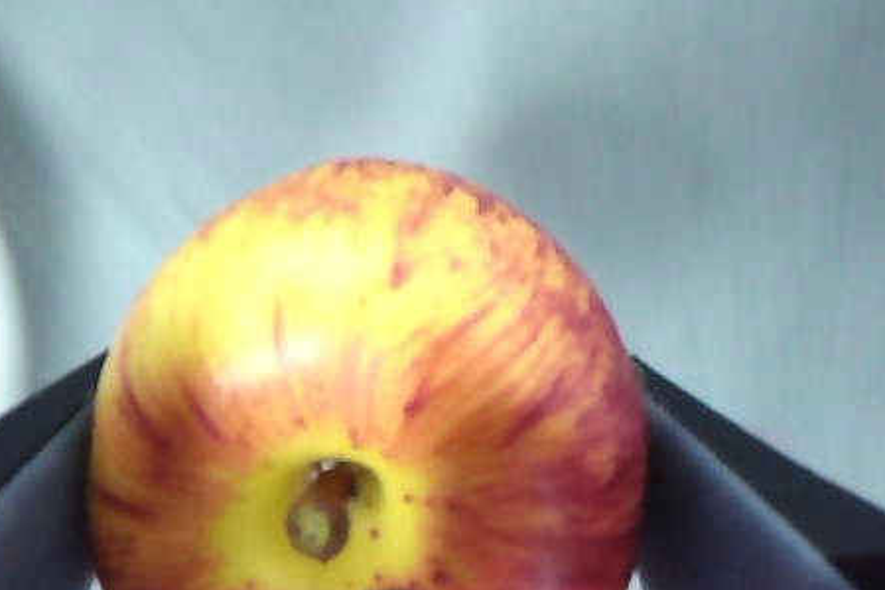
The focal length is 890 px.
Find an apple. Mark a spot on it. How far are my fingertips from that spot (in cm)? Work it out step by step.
Where the fingertips would meet: pixel (381, 368), depth ~ 13.4 cm
Apple: pixel (369, 395), depth ~ 8.9 cm
Forward = object depth - fingertip depth = 8.9 - 13.4 = -4.5 cm
Right of the fingertips ~ -0.1 cm
Down from the fingertips ~ -0.6 cm
Straight-line distance = sqrt(forward**2 + right**2 + down**2) = sqrt((-4.5)**2 + (-0.1)**2 + (-0.6)**2) = 4.5 cm
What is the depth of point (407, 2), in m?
0.243
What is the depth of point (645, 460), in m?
0.108
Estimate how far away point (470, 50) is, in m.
0.242
